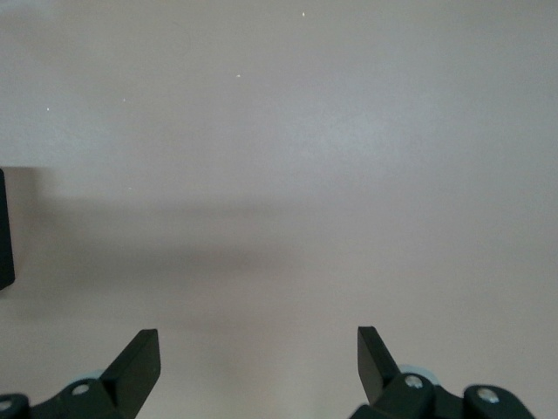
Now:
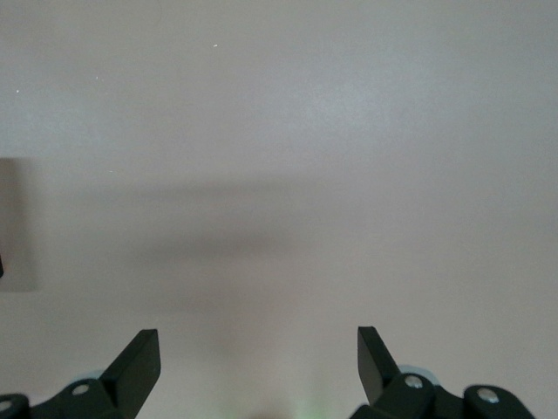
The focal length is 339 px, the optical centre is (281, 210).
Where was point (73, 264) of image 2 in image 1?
[85, 277]
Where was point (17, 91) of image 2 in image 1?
[48, 109]
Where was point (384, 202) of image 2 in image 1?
[392, 230]
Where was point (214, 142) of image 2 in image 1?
[231, 165]
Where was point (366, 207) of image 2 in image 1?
[374, 233]
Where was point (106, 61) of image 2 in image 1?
[135, 85]
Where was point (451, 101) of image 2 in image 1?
[456, 138]
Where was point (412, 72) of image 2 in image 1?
[421, 109]
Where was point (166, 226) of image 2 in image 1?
[179, 244]
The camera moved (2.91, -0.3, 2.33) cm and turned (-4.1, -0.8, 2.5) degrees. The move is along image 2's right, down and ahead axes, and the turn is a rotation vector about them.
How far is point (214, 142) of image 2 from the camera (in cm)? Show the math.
In image 1: (231, 165)
Lens distortion: small
With the camera's turn undone = (231, 165) rotated by (4.1, 0.8, -2.5) degrees = (233, 142)
Parallax in x = 233 - 214 = 19 px
Pixels from centre = 233 - 281 = -48 px
Depth = (focal length · move right - pixels from centre · move ahead) / parallax = (339 · 2.91 - (-48) · 2.33) / 19 = (986.49 - (-111.84)) / 19 = 1098.33 / 19 = 57.8 cm
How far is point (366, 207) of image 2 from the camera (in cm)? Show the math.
In image 1: (374, 233)
Lens distortion: small
With the camera's turn undone = (374, 233) rotated by (4.1, 0.8, -2.5) degrees = (379, 205)
Parallax in x = 379 - 366 = 13 px
Pixels from centre = 379 - 281 = 98 px
Depth = (focal length · move right - pixels from centre · move ahead) / parallax = (339 · 2.91 - 98 · 2.33) / 13 = (986.49 - 228.34) / 13 = 758.15 / 13 = 58.3 cm
